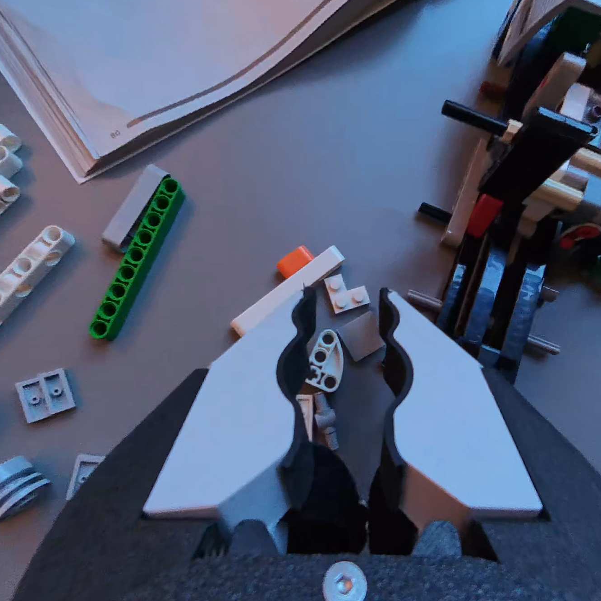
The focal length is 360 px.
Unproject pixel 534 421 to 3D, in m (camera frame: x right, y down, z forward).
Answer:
(0.052, 0.027, 0.071)

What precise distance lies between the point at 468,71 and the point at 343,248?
0.11m

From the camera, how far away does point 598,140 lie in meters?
0.12

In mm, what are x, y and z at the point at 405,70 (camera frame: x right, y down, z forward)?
(54, -111, 184)

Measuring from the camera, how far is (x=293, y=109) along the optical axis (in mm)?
181

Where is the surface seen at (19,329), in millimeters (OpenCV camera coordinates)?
(-109, 14, 162)

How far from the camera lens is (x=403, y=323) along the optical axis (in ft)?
0.36

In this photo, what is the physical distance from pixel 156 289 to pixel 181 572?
0.13 metres

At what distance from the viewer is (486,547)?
5.3 centimetres

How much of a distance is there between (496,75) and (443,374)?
0.17 metres

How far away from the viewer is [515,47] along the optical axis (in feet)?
0.45

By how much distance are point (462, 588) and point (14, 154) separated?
0.21m

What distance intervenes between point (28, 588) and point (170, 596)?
2.3cm

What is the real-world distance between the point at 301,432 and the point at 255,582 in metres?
0.03

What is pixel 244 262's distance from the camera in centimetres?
16.5

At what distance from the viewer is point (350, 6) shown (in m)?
0.17

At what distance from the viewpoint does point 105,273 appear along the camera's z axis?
0.544 feet

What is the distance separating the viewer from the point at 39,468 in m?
0.15
